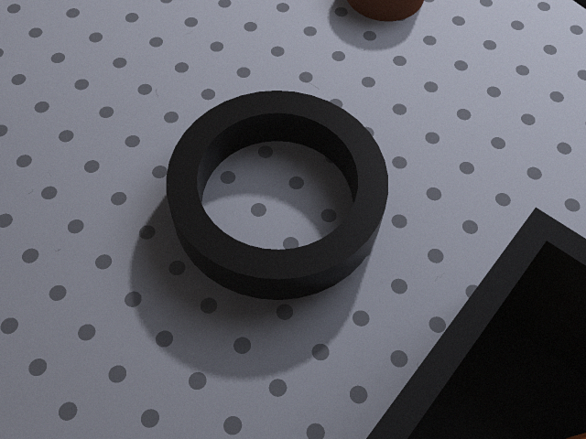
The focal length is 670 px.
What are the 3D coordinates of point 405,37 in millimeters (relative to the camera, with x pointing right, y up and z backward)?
(66, 107, -392)

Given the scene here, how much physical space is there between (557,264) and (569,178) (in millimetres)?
114

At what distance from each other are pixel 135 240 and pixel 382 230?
12.1 cm

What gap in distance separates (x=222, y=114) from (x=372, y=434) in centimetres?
18.1

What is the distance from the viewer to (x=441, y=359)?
221 millimetres

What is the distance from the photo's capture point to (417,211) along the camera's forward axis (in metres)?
0.34

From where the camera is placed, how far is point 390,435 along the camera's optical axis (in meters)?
0.21

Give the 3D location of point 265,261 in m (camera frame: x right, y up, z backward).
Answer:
(-0.012, -0.018, -0.294)

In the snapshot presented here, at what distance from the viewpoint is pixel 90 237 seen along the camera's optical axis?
324 millimetres

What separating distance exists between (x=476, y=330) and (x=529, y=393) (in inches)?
3.28

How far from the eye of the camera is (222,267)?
29.2 cm

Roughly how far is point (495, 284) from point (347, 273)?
9.1 centimetres

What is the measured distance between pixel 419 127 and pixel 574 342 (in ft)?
0.46

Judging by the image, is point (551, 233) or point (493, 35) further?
point (493, 35)

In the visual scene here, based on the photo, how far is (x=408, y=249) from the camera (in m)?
0.33

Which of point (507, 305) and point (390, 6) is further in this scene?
point (390, 6)

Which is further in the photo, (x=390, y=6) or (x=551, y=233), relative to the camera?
(x=390, y=6)

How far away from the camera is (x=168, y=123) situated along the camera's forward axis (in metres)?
0.36

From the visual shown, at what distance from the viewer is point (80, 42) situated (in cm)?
38.4

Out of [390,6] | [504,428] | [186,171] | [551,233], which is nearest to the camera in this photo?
[551,233]

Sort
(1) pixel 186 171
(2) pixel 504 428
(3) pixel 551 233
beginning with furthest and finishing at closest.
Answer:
(1) pixel 186 171, (2) pixel 504 428, (3) pixel 551 233

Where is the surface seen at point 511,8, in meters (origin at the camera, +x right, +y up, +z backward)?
(0.133, 0.128, -0.406)

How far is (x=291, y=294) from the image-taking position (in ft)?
1.00
